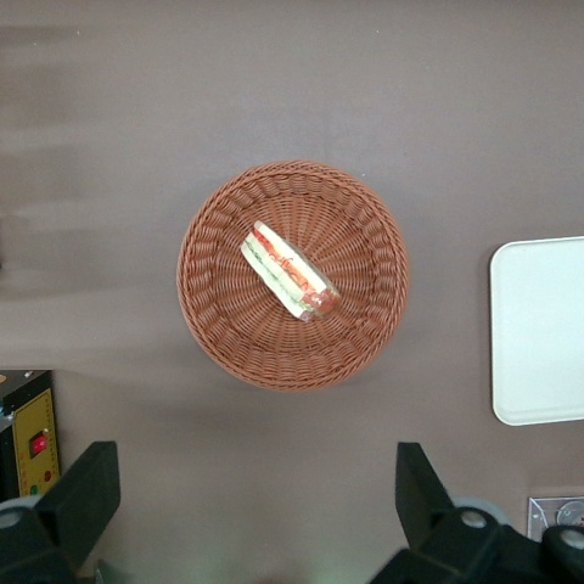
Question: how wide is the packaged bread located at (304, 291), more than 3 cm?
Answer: yep

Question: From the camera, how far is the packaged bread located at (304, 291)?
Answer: 54.5 cm

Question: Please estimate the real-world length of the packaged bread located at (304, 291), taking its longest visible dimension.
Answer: 13.4 cm

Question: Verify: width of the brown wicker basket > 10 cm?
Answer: yep

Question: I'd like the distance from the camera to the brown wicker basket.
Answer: 60.2 cm

